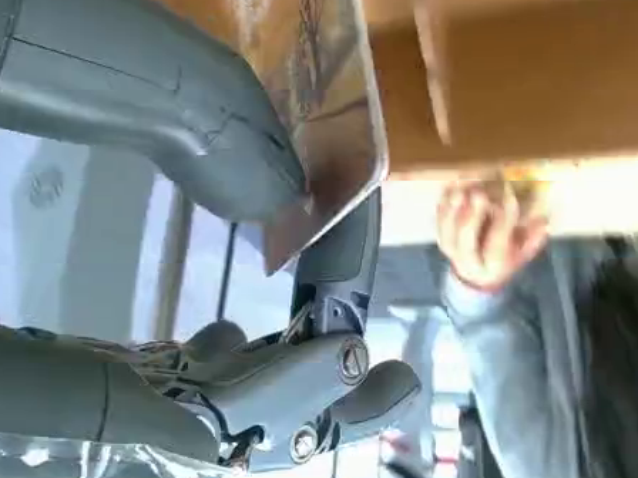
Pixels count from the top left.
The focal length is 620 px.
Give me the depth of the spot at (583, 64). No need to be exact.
20 centimeters
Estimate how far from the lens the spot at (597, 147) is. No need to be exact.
19 centimeters
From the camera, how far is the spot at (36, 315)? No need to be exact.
108 centimeters
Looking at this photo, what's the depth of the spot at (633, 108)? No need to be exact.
19 centimeters
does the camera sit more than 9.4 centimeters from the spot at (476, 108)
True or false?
true
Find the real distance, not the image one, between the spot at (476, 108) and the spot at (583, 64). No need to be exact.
4 centimeters
